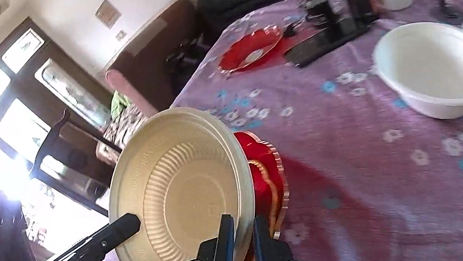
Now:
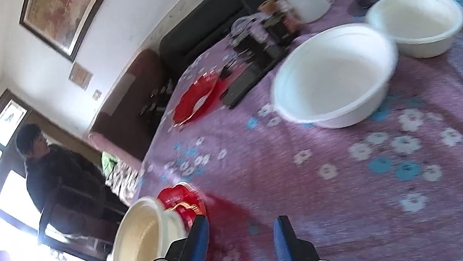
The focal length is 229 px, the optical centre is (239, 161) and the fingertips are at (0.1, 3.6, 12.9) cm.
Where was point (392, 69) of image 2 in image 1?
out of view
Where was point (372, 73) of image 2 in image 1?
out of view
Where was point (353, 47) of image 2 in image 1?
[454, 48]
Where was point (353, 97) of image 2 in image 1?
[450, 93]
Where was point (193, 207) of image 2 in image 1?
[256, 163]
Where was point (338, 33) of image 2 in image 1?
[440, 29]
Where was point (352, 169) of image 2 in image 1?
[444, 162]
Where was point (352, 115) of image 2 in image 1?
[451, 110]
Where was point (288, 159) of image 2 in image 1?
[376, 134]
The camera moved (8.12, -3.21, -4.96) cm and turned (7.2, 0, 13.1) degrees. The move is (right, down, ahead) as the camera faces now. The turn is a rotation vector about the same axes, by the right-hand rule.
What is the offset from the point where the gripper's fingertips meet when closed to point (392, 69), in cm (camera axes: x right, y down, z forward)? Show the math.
In image 1: out of view, so can't triangulate
Depth ~ 15.4 cm
Right of the camera ~ 13.3 cm
Down from the camera ~ -8.0 cm
Offset = (right, down, depth) - fingertips = (13.3, -8.0, 15.4) - (0.1, 3.6, 12.9) = (13.2, -11.6, 2.5) cm
Is that point where the fingertips would close? no
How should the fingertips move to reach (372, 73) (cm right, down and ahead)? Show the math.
In image 1: out of view, so can't triangulate
Depth ~ 21.6 cm
Right of the camera ~ 15.2 cm
Down from the camera ~ -10.1 cm
Offset = (right, down, depth) - fingertips = (15.2, -10.1, 21.6) - (0.1, 3.6, 12.9) = (15.1, -13.7, 8.7) cm
Is that point where the fingertips would close? no
